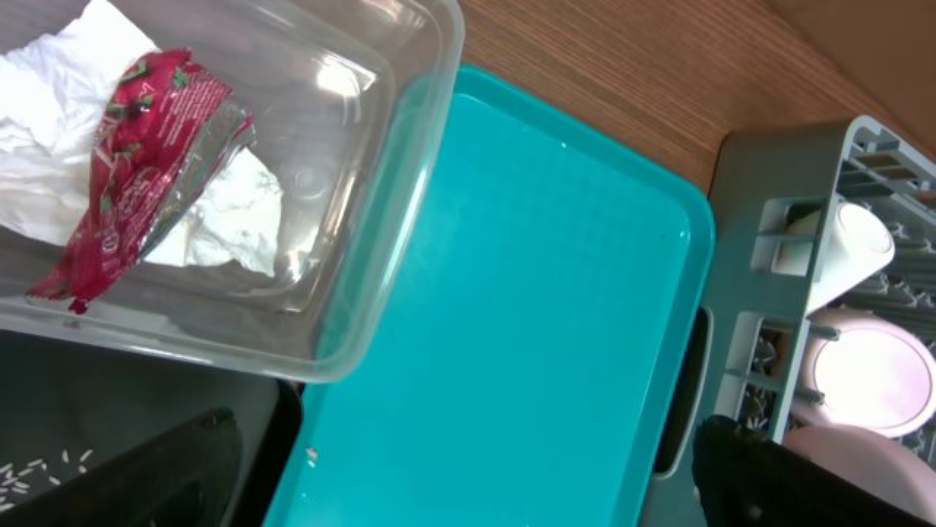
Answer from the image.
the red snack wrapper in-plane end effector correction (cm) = left: 13.3, then up: 3.3
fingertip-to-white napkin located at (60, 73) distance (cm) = 25.4
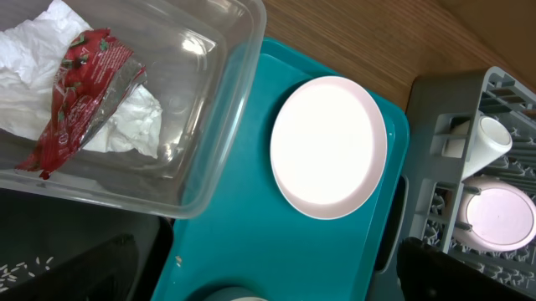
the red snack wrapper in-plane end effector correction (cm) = left: 13.3, then up: 3.3
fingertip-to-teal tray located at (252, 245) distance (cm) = 26.2
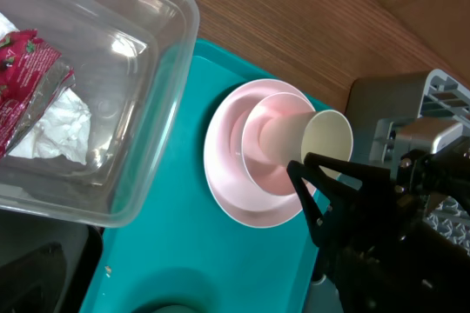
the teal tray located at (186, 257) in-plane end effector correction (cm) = left: 1.9, then down: 18.8
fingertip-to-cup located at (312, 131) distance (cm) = 24.3
